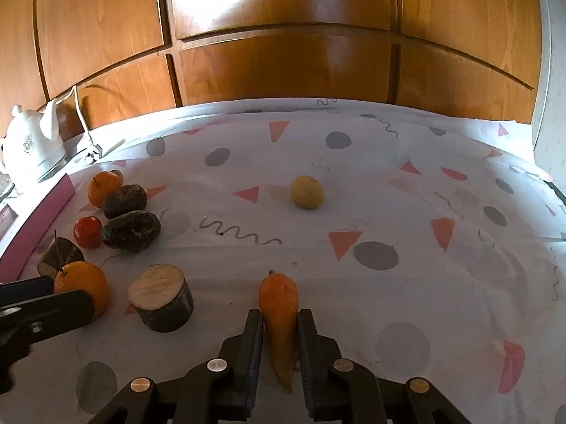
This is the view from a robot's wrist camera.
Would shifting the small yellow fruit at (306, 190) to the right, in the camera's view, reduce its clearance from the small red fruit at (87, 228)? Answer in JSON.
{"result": "no"}
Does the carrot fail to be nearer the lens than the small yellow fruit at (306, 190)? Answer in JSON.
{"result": "no"}
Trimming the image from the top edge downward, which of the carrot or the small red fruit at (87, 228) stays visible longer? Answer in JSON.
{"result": "the carrot"}
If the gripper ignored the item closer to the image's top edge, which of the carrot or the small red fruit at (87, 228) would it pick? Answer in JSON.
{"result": "the carrot"}
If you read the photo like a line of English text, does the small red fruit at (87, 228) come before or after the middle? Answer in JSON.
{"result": "before"}
